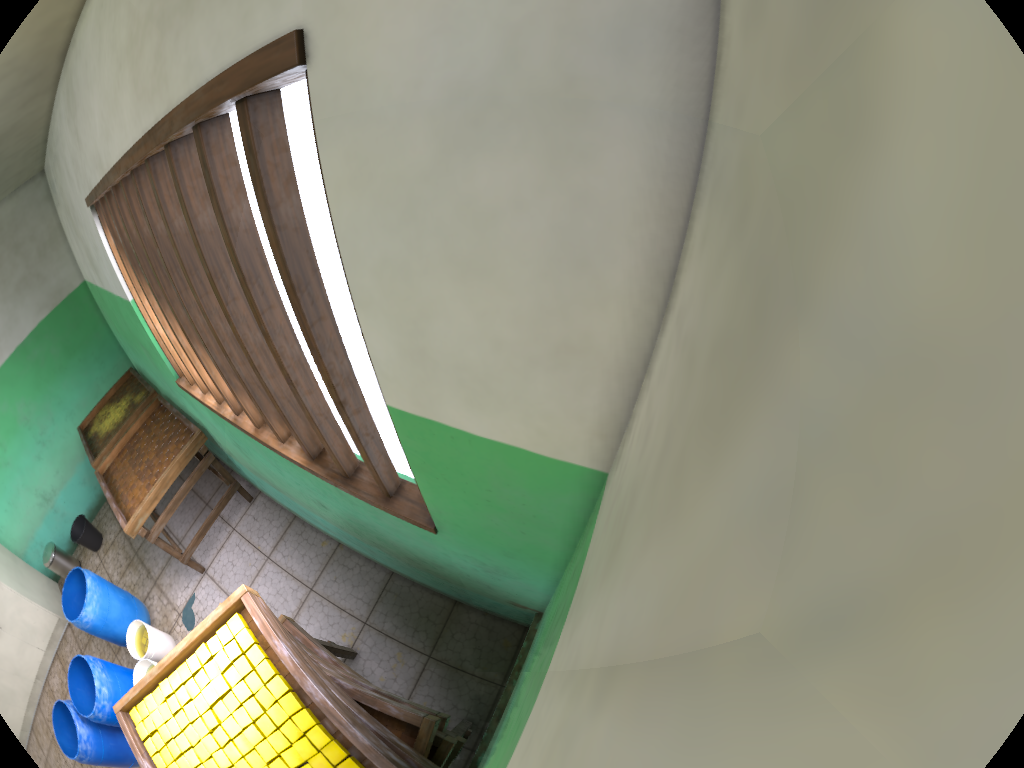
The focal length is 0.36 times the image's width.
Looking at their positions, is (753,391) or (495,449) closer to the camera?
(753,391)

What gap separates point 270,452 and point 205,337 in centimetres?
50.4

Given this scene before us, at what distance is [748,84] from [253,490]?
116.52 inches

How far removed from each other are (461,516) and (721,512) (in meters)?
0.732

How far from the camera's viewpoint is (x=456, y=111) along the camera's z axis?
21.9 centimetres

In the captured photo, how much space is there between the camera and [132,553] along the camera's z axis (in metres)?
1.546

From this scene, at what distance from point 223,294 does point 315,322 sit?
0.295 metres

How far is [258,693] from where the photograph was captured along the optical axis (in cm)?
53.2

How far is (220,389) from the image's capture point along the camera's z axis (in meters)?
0.992

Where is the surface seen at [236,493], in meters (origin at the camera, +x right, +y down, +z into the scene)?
(-2.026, 0.805, 2.086)

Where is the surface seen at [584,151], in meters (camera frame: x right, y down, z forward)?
(0.050, -0.160, 0.214)

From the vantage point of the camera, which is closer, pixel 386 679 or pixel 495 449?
pixel 495 449

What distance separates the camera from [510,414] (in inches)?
17.27

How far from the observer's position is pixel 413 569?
4.873ft

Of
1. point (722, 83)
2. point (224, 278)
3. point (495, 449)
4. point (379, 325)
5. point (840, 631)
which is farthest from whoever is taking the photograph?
point (224, 278)

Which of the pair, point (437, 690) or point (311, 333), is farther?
point (437, 690)

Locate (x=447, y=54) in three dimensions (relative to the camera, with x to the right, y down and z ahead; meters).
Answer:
(-0.047, -0.238, 0.187)

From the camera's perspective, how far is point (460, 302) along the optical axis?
1.143ft

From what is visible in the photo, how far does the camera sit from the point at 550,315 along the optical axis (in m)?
0.322

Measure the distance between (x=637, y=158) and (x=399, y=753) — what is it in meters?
1.134

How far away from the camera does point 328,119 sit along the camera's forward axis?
24.7 cm

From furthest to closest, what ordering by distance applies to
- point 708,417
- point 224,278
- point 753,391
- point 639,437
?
1. point 224,278
2. point 639,437
3. point 708,417
4. point 753,391

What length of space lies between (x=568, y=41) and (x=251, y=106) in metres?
0.389
